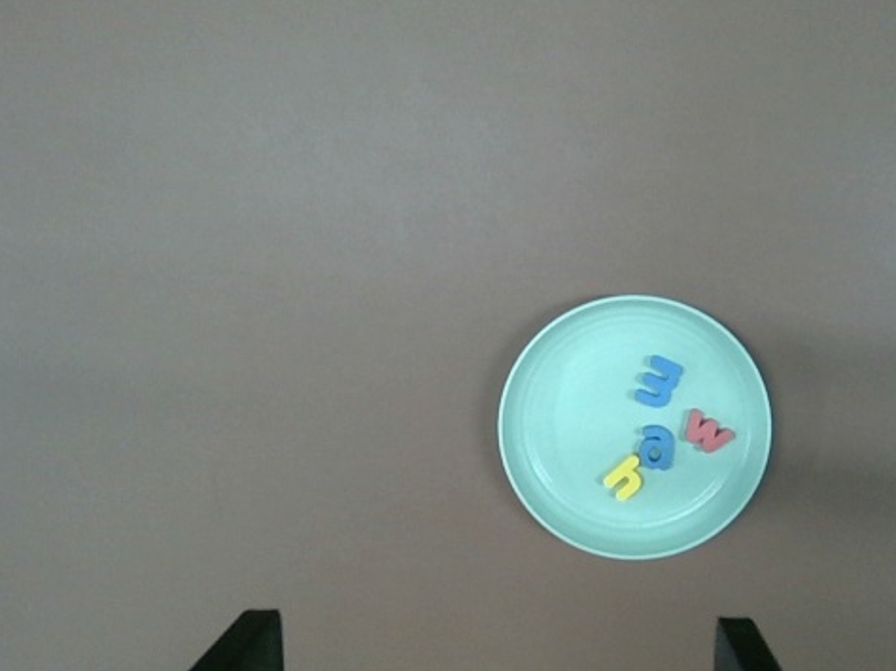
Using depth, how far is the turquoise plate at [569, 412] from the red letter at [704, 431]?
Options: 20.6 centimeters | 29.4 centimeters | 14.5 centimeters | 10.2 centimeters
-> 10.2 centimeters
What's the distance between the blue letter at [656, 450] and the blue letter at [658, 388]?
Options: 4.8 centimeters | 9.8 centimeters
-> 4.8 centimeters
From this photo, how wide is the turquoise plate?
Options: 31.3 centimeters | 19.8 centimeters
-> 19.8 centimeters
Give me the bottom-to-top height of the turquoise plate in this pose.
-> 2.1 centimeters
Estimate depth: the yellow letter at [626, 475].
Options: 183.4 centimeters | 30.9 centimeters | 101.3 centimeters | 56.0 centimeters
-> 56.0 centimeters
